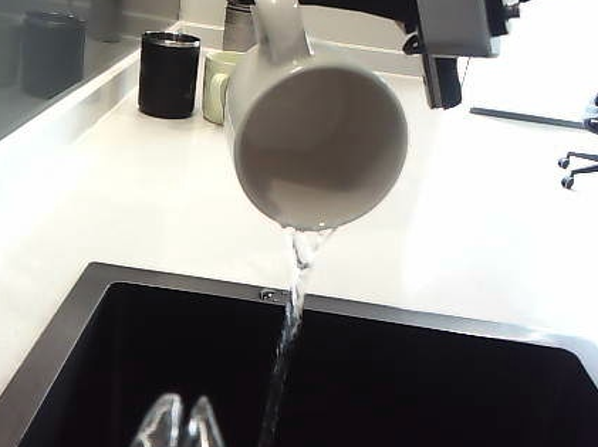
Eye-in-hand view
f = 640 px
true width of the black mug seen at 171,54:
79 millimetres
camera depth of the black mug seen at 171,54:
883 millimetres
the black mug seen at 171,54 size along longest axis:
118 millimetres
